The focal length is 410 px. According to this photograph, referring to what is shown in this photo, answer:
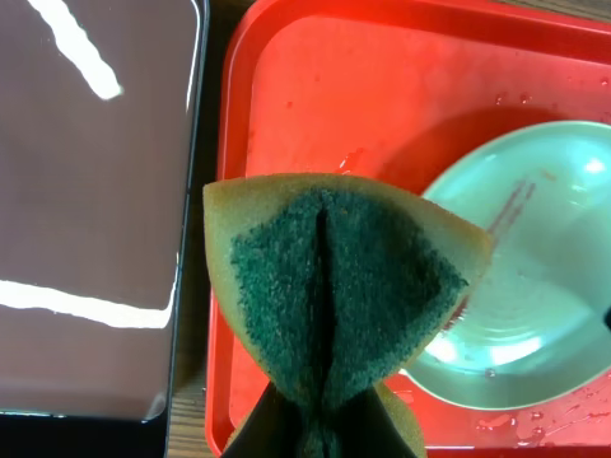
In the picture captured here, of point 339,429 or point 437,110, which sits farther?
point 437,110

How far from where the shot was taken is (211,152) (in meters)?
0.211

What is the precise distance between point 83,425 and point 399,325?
10.46 inches

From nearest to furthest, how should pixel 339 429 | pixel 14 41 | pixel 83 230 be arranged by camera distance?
1. pixel 339 429
2. pixel 14 41
3. pixel 83 230

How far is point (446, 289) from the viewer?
0.071 metres

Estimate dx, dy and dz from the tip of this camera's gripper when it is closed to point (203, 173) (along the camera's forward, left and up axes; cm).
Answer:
(12.0, 5.6, 6.2)

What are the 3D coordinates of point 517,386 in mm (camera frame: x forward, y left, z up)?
(275, -145, -108)

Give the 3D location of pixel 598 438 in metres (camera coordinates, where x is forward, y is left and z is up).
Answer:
(0.306, -0.228, -0.162)

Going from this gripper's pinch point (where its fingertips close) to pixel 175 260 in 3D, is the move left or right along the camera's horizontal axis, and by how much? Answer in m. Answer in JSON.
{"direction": "left", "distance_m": 0.075}

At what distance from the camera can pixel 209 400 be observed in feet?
0.821

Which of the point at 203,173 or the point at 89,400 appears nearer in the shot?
the point at 203,173

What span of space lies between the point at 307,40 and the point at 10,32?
13.2cm

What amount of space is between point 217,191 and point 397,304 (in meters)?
0.041

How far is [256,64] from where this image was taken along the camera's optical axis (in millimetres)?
197

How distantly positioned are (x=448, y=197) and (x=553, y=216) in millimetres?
68

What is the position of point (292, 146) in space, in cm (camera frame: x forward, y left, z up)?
(21.3, 0.7, 4.2)

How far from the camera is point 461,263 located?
0.073 m

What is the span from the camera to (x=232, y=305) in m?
0.074

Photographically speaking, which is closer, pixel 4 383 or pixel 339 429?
pixel 339 429

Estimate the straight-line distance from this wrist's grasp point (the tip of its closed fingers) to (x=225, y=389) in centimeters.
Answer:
18.6

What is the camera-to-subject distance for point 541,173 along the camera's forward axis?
0.224 m

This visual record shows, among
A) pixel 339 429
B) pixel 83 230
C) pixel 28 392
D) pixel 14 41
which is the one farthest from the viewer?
pixel 28 392

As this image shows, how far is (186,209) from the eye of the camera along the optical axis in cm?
21.9

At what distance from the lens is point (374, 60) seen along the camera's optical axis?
20.0cm

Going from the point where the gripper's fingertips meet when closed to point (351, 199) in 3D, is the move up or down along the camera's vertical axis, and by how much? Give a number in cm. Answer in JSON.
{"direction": "up", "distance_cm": 3.9}

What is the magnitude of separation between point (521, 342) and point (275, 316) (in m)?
0.253

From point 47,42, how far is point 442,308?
20.9cm
